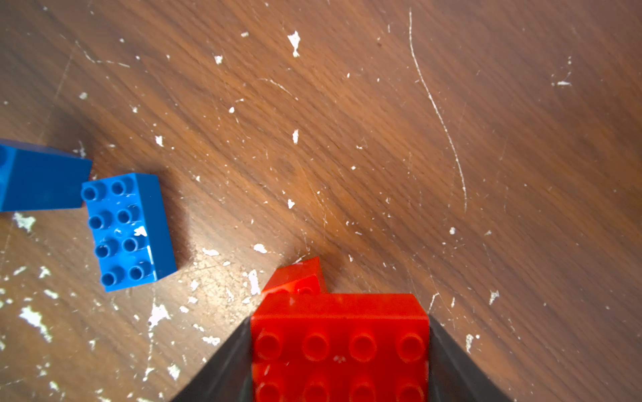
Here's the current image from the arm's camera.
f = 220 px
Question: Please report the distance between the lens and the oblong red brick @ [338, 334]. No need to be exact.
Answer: 75 mm.

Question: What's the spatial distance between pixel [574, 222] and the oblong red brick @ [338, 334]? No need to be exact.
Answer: 210 mm.

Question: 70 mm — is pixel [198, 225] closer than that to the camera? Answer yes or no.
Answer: No.

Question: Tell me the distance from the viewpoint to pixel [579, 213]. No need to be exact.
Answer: 172 mm.

